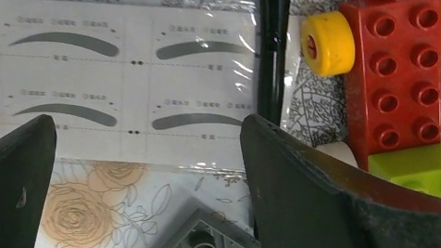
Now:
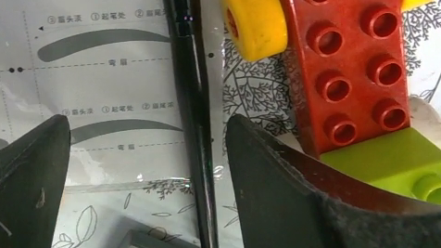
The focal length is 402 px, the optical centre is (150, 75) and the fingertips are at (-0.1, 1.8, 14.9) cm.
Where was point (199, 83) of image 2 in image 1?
[277, 91]
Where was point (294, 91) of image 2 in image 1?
[348, 109]
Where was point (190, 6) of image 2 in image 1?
[280, 30]
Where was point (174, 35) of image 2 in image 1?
[264, 51]
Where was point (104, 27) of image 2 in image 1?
[210, 39]
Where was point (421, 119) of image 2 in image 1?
out of view
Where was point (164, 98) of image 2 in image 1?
[245, 101]
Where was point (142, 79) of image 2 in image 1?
[231, 83]
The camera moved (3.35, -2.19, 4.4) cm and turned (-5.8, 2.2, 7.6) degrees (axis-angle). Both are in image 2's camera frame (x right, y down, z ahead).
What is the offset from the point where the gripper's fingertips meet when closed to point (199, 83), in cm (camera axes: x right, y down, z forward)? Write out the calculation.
In image 1: (277, 91)
Lens distortion: small
Without the rotation = (277, 91) rotated by (5.8, -2.2, -7.6) degrees = (259, 35)
Disparity in x = 259 - 199 = 60 px
Pixels from centre = 259 - 150 = 109 px
Depth = (focal length · move right - pixels from centre · move ahead) / disparity = (402 · 3.35 - 109 · 4.4) / 60 = (1346.7 - 479.6) / 60 = 867.1 / 60 = 14.5 cm
Right of the camera = (x - centre x) · depth / focal length = (199 - 150) · 14.5 / 402 = 1.8 cm
Down from the camera = (y - centre y) · depth / focal length = (83 - 75) · 14.5 / 402 = 0.3 cm
From the fingertips = (right, down, depth) - fingertips = (1.8, 0.3, 14.5) - (-0.1, 1.8, 14.9) = (1.9, -1.5, -0.4) cm
Between the fingers? maybe
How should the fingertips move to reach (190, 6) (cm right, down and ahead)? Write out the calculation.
In image 1: (280, 30)
Lens distortion: small
Without the rotation = (280, 30) rotated by (5.8, -2.2, -7.6) degrees = (256, -27)
Disparity in x = 256 - 190 = 66 px
Pixels from centre = 256 - 150 = 106 px
Depth = (focal length · move right - pixels from centre · move ahead) / disparity = (402 · 3.35 - 106 · 4.4) / 66 = (1346.7 - 466.4) / 66 = 880.3 / 66 = 13.3 cm
Right of the camera = (x - centre x) · depth / focal length = (190 - 150) · 13.3 / 402 = 1.3 cm
Down from the camera = (y - centre y) · depth / focal length = (6 - 75) · 13.3 / 402 = -2.3 cm
From the fingertips = (right, down, depth) - fingertips = (1.3, -2.3, 13.3) - (-0.1, 1.8, 14.9) = (1.4, -4.1, -1.6) cm
Between the fingers? no
